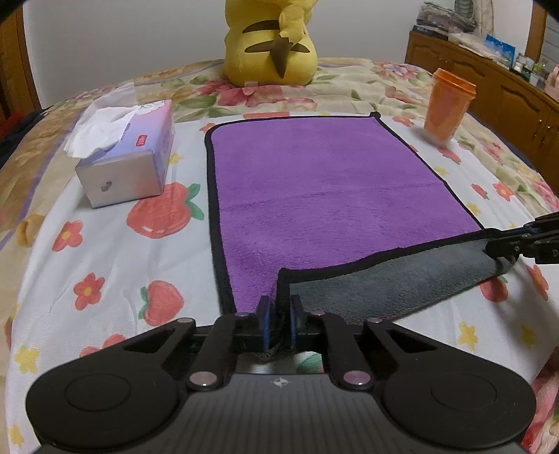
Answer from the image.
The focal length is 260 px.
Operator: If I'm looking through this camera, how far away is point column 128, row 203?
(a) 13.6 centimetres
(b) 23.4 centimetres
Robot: b
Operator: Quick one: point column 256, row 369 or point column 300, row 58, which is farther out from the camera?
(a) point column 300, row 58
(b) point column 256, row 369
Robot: a
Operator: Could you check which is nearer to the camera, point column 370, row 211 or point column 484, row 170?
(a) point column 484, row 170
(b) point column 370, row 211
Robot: b
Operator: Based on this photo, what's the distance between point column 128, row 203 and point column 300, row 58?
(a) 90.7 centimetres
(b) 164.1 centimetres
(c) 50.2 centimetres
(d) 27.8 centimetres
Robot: c
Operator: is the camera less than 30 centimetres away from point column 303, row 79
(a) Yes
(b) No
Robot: b
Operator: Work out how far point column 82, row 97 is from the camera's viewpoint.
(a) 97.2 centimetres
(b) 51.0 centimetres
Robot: b
